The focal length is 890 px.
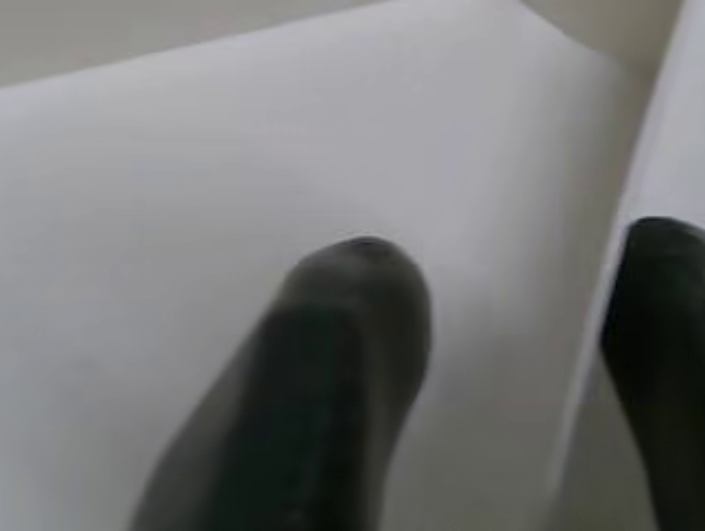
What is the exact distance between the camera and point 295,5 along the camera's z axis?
16.6cm

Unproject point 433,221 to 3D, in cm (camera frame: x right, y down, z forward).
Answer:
(1.3, -0.7, 13.9)

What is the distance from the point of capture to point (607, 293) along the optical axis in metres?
0.088

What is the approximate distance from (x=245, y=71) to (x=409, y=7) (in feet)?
0.107

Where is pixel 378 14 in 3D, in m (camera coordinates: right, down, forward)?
(0.005, -0.047, 0.165)

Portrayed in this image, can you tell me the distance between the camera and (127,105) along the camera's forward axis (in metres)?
0.169

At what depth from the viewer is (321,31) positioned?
0.547ft

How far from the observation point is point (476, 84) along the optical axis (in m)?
0.152

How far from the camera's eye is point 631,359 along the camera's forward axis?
0.276ft

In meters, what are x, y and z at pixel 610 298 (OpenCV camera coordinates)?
(0.026, 0.003, 0.088)

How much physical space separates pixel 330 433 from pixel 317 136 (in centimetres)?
9.7

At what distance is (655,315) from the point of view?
0.259 ft

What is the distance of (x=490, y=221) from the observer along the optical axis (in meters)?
0.137

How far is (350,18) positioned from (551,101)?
0.043 meters

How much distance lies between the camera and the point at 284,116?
15.9 cm
